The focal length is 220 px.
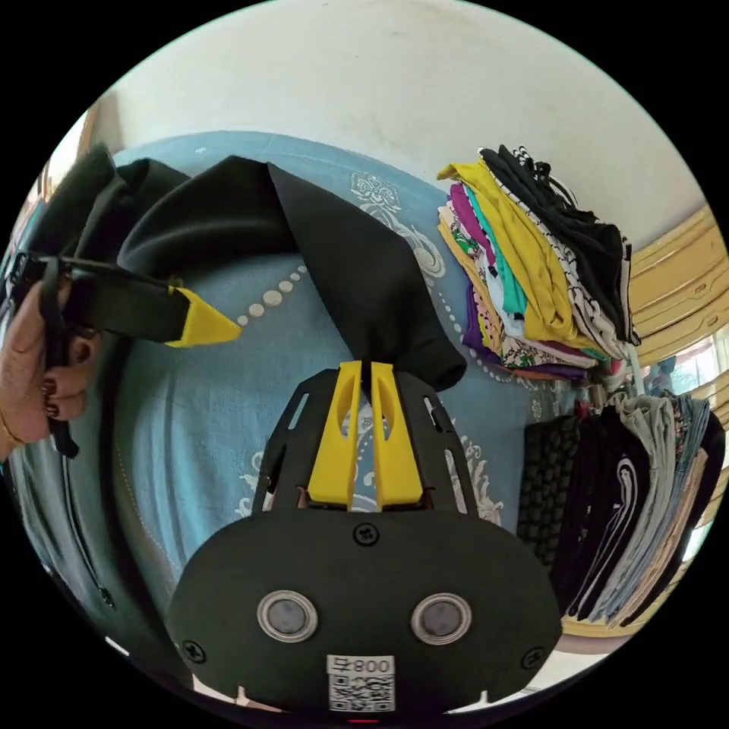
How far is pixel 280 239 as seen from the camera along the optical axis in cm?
16.8

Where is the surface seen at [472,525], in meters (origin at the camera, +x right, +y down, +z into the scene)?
(0.027, 0.041, 0.044)

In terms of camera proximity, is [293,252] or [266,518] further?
[293,252]

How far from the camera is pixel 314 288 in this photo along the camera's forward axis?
0.612 feet

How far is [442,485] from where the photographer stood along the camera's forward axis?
0.201 ft

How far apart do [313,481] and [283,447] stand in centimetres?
1.8

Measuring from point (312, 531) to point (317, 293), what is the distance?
7.31 inches

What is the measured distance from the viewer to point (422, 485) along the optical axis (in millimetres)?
62

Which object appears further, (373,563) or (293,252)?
(293,252)

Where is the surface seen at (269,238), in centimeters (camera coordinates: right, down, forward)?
(-9.0, -11.8, 16.0)

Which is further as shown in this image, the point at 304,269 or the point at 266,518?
the point at 304,269

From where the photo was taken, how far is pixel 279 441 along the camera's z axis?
7.4cm

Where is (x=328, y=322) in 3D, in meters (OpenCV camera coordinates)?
(-0.036, -0.042, 0.184)

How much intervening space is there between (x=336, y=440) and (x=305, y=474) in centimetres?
1.7

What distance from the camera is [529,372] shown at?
23.9 centimetres

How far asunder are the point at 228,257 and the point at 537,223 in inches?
11.93

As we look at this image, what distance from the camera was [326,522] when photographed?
4.6 centimetres

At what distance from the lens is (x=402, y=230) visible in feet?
0.832

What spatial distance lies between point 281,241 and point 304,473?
19.4cm

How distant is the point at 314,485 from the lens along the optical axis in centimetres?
6.1
